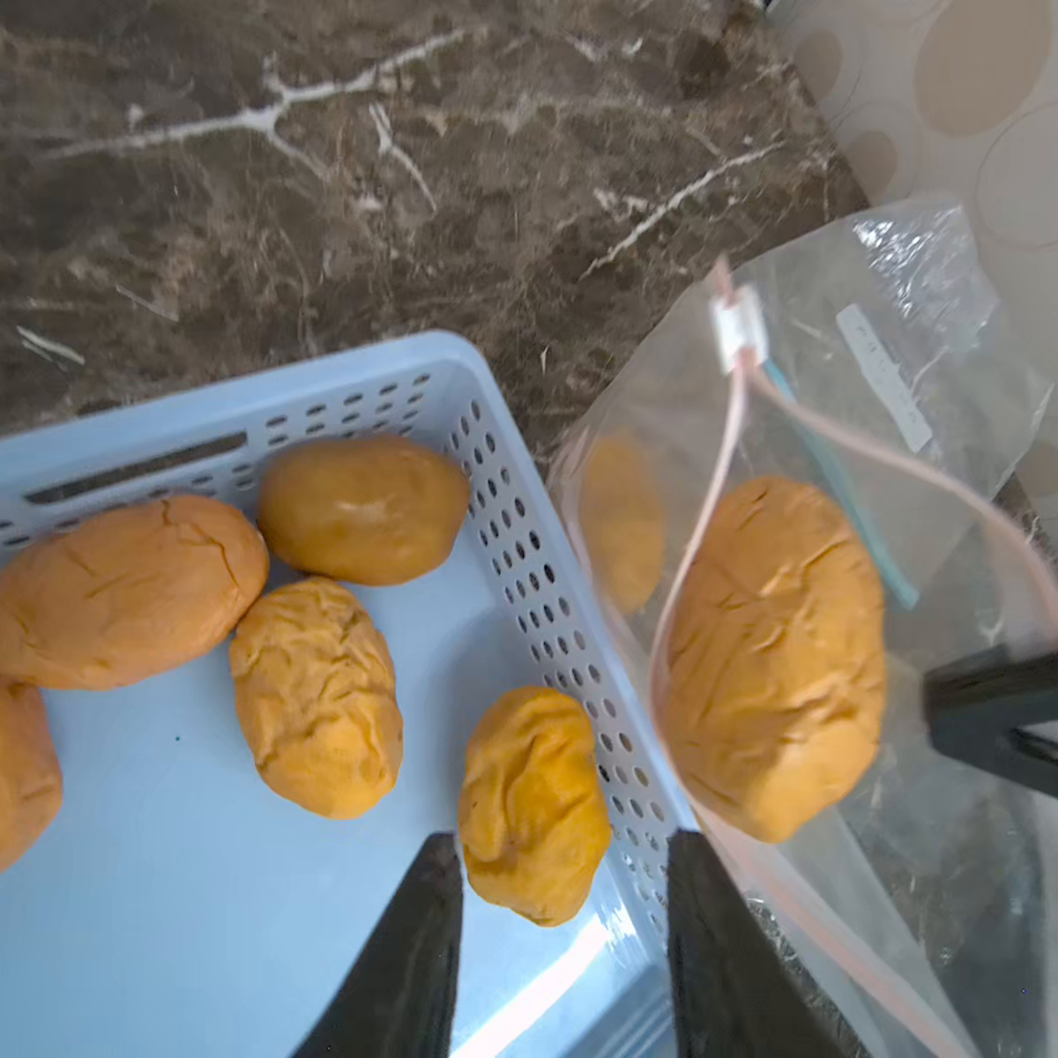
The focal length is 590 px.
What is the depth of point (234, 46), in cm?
32.9
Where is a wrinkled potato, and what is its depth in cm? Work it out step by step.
Pixel: (775, 663)
Edge pixels: (670, 649), (885, 669)
Apparent size = √((885 − 670)² + (669 − 649)²) = 216 px
Actual size ≈ 5.1 cm
Depth = focal length × actual size ÷ apparent size = 590 × 5.1 ÷ 216 = 13.9 cm
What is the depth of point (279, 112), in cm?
33.0
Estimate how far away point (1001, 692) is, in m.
0.14
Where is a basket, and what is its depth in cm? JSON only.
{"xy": [175, 927], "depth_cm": 22.5}
